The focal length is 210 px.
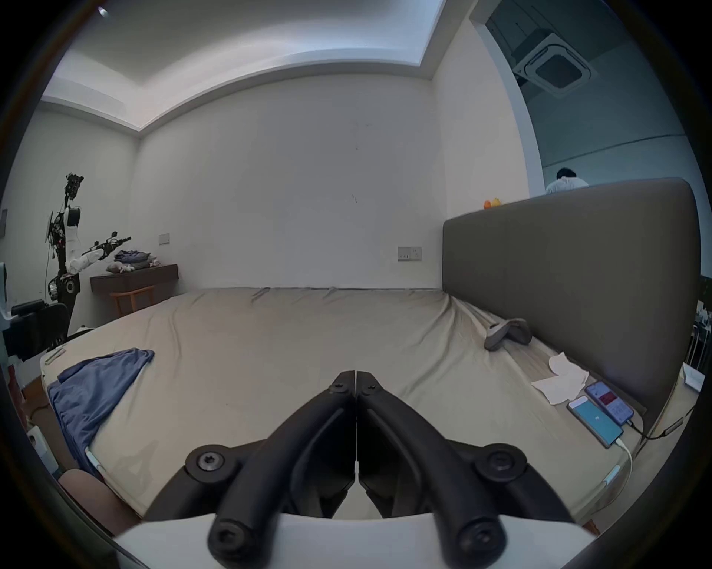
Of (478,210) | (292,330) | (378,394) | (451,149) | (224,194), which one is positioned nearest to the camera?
(378,394)

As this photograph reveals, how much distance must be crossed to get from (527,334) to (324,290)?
1.178 metres

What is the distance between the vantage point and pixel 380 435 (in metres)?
0.067

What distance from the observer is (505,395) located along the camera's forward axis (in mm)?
335

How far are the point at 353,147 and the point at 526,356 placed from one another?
5.142 ft

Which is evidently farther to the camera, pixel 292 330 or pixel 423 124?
pixel 423 124

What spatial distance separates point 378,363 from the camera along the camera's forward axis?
524 mm

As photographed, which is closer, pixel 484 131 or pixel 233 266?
pixel 484 131

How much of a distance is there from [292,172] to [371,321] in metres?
1.211

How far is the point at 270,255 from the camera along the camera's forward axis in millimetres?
1456

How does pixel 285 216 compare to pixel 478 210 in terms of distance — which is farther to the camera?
pixel 285 216

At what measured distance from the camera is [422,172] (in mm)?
1344

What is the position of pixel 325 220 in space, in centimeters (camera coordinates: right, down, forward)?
(-21.3, -44.6, 141.4)

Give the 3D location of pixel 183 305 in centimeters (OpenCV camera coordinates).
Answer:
(-108.5, 12.6, 102.8)

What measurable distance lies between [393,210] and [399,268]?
41.4 cm

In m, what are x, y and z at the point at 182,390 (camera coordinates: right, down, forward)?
(-0.410, 0.250, 0.345)

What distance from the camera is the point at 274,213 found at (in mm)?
1400

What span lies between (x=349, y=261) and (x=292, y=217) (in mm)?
523

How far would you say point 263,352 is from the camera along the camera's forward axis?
1.882 feet

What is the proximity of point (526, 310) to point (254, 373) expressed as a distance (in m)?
0.880

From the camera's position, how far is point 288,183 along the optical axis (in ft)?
4.468

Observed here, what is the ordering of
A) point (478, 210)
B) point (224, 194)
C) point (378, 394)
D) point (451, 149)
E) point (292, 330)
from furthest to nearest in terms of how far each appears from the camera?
point (224, 194)
point (451, 149)
point (478, 210)
point (292, 330)
point (378, 394)

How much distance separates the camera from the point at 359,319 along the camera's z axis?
0.859 metres
